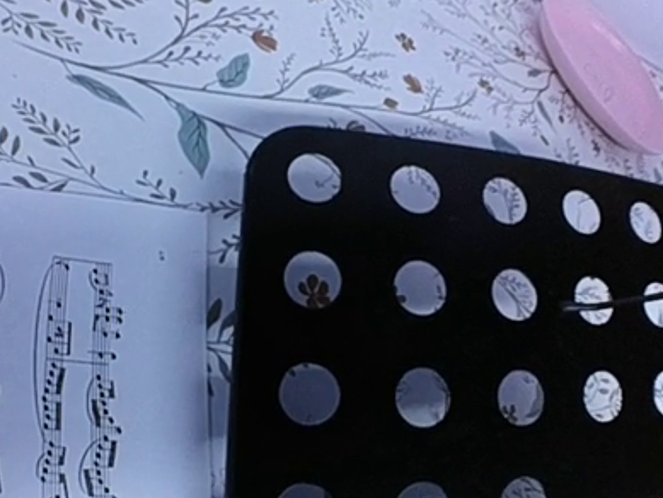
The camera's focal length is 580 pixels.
The surface at 471,103 is at a depth of 40 cm.
The scene depth at the surface at 92,108 is 24 cm.
In camera coordinates, the surface at 288,396 has a depth of 20 cm.
